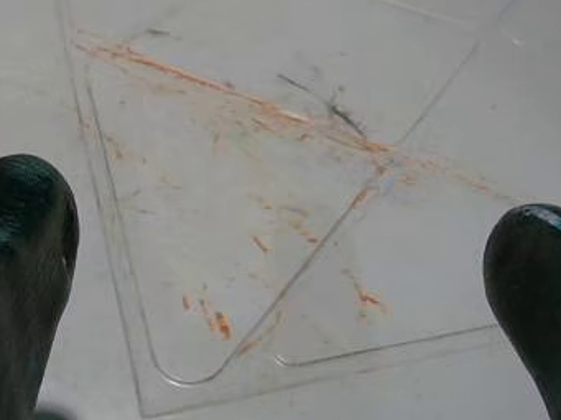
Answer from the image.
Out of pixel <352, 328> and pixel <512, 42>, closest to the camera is pixel <352, 328>.
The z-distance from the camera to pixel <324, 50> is 0.264m.
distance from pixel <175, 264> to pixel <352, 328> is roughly 0.048m
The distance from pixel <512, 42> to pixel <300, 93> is 0.119m.
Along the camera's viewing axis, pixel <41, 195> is 0.090m out.
